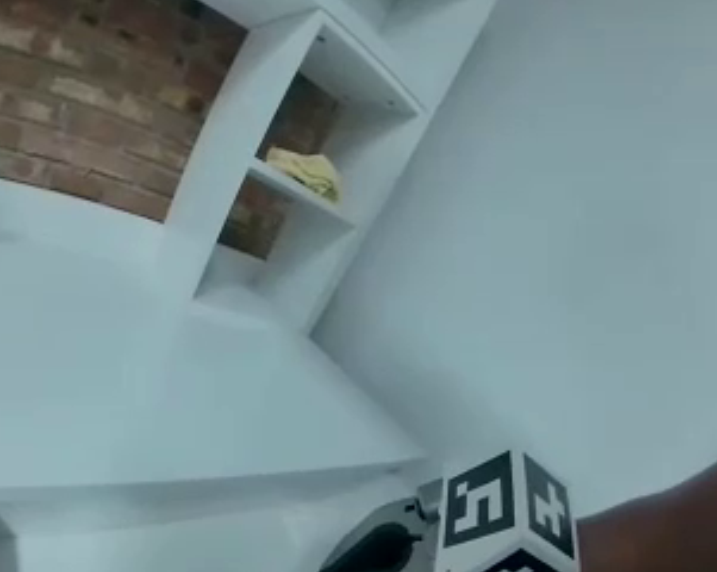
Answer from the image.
larger camera distance the point at (136, 146) or the point at (465, 437): The point at (465, 437).
3D distance between the point at (484, 151) and the point at (344, 253): 0.543 metres.
farther object (the point at (368, 222) | the point at (163, 568)): The point at (368, 222).
